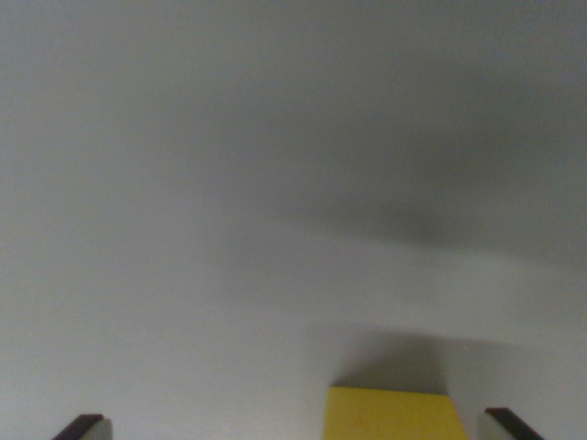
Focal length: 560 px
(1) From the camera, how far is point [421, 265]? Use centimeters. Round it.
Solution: about 20 centimeters
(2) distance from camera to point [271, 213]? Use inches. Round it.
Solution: about 8 inches
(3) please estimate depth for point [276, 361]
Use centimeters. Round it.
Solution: about 20 centimeters
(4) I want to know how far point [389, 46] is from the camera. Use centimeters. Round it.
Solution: about 19 centimeters
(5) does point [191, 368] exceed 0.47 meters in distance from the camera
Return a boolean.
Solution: false
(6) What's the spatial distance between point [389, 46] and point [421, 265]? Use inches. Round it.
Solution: about 3 inches
